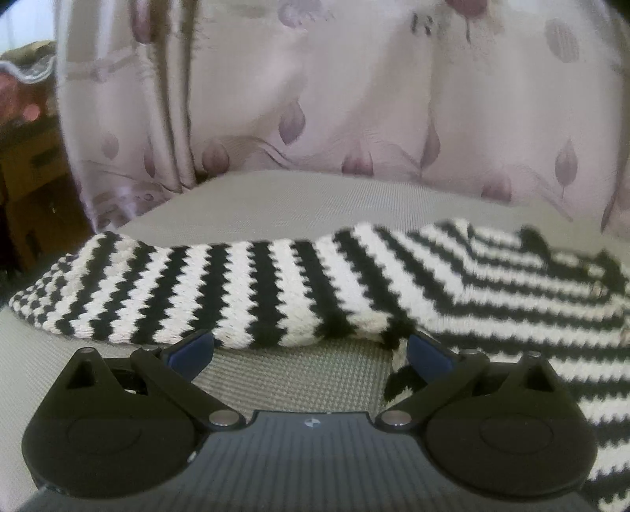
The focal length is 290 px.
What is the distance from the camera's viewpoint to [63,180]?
0.55m

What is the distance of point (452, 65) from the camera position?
34.9 cm

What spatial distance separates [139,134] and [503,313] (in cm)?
69.3

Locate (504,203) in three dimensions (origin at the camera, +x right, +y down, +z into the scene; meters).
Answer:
(0.386, -0.111, 0.484)

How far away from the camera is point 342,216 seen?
389mm

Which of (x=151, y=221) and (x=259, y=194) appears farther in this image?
(x=259, y=194)

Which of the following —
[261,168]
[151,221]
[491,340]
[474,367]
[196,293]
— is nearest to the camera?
[474,367]

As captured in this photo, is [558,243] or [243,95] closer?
[558,243]

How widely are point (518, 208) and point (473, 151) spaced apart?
15.7 centimetres

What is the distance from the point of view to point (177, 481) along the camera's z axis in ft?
0.12

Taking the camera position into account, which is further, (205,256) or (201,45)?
(201,45)

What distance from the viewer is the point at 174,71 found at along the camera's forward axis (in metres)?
0.43

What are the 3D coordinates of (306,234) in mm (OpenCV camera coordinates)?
(-4, -30, 344)

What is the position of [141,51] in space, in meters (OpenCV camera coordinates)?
(-0.329, -0.409, 0.396)

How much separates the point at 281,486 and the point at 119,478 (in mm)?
31

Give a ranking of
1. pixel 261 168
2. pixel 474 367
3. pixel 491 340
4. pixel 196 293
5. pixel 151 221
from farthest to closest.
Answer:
pixel 261 168 → pixel 151 221 → pixel 196 293 → pixel 491 340 → pixel 474 367

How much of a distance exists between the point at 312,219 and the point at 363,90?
0.27 meters

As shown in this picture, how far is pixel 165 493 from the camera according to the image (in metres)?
0.03

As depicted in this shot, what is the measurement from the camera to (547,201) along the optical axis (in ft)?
1.49

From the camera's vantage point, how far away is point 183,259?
24.6cm

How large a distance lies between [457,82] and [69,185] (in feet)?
2.99

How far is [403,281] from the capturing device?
214mm

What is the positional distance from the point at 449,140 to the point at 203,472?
1.766ft
